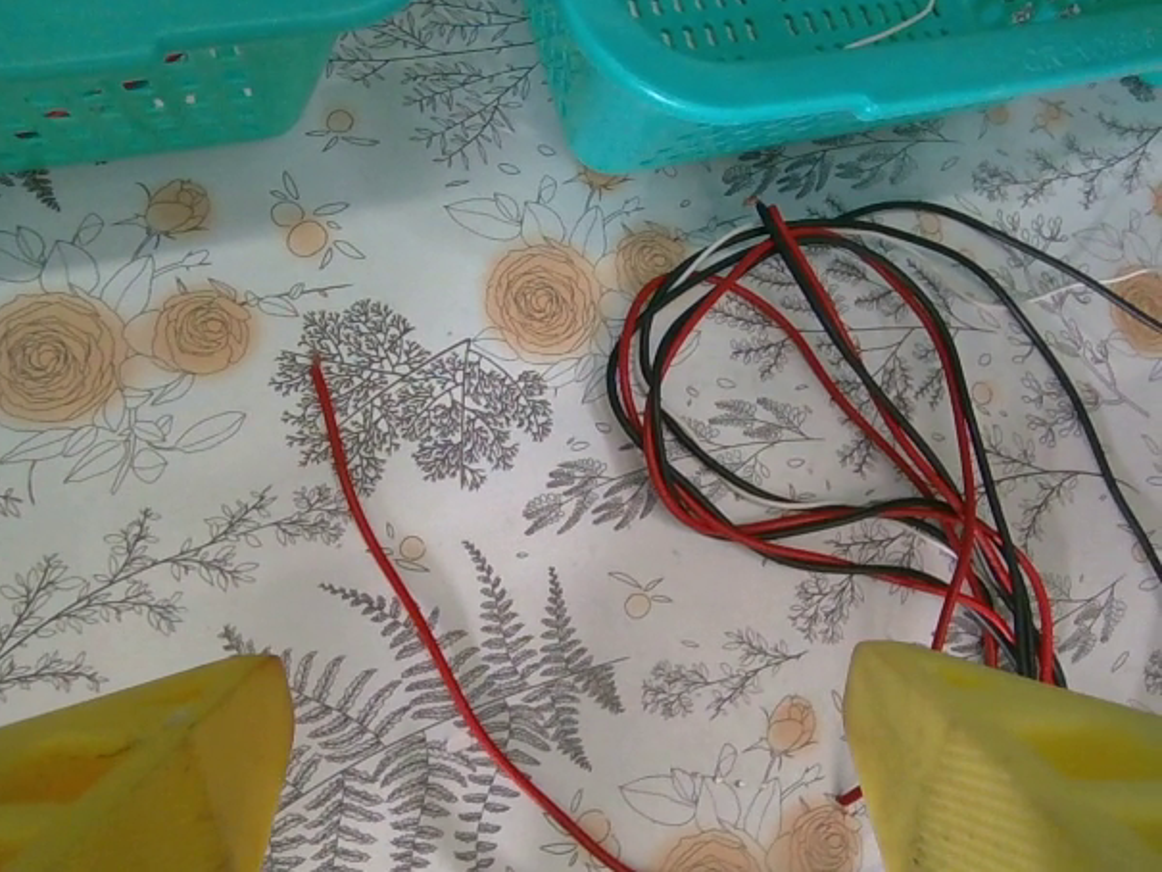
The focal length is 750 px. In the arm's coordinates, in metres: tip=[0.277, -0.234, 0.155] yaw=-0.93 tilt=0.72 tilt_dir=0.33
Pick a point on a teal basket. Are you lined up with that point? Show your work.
Teal basket: at (682, 79)
Where the gripper would land if it went straight down: (446, 628)
Error right in the picture ≈ 0.034 m
Error up in the picture ≈ 0.113 m
Picture right, in the arm's axes = (cos(yaw), sin(yaw)) = (cos(-0.93), sin(-0.93)) = (0.598, -0.802)
Picture up, in the arm's axes = (-sin(yaw), cos(yaw)) = (0.802, 0.598)
Move = error right × picture right + error up × picture up = 0.034 × (0.598, -0.802) + 0.113 × (0.802, 0.598) = (0.111, 0.040) m
Target = tip + move = (0.277, -0.234) + (0.111, 0.040) = (0.388, -0.194) m
Distance to move = √(0.111² + 0.040²) = 0.118 m
Lined up (within 0.02 m)? 0.118 ≥ 0.02, so no
